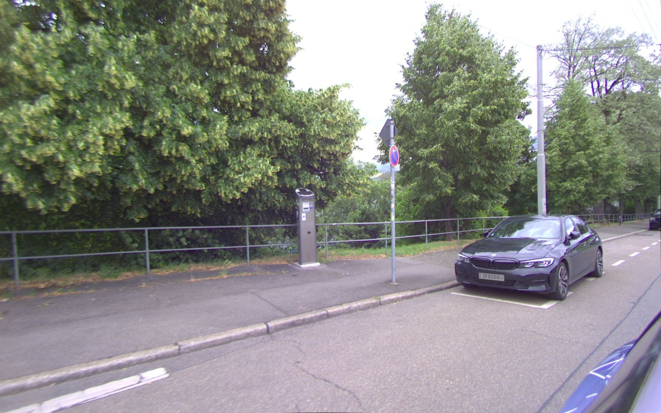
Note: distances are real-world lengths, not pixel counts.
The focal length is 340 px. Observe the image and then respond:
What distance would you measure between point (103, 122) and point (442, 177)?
966cm

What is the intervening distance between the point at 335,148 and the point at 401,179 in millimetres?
5944

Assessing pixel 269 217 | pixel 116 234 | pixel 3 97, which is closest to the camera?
pixel 3 97

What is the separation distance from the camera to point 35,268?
7.07 metres

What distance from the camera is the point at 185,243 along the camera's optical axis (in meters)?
8.07

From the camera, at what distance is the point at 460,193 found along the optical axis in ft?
40.5

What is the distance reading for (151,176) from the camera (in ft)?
21.9

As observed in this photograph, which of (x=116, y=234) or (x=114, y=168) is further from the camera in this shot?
(x=116, y=234)

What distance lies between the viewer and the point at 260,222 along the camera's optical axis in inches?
339

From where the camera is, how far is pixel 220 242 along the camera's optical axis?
8976mm

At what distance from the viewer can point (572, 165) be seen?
22.0 meters

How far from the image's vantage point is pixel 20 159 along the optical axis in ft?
15.8

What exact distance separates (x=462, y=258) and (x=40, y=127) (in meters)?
7.31

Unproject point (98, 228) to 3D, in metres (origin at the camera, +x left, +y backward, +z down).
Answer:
(4.90, -7.37, 0.54)

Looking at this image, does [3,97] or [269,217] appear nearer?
[3,97]

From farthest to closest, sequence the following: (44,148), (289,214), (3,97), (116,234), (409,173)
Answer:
(409,173) → (289,214) → (116,234) → (3,97) → (44,148)

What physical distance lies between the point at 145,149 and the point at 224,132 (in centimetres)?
159

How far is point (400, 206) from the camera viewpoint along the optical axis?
1776 cm

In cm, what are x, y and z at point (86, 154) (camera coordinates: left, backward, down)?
(363, -518, -71)

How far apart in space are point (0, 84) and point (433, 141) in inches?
447

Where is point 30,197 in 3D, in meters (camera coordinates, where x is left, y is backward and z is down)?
(4.33, -5.00, -0.07)

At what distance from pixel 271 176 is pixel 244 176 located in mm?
1755

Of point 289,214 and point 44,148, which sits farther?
point 289,214
